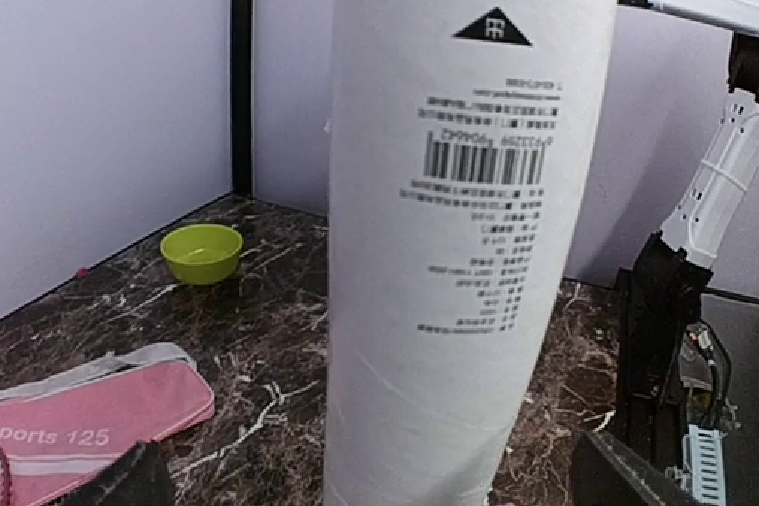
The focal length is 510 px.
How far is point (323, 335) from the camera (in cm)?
58.8
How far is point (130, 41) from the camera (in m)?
0.696
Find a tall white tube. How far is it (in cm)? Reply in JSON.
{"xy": [469, 60], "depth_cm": 8.3}
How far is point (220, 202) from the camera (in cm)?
92.0
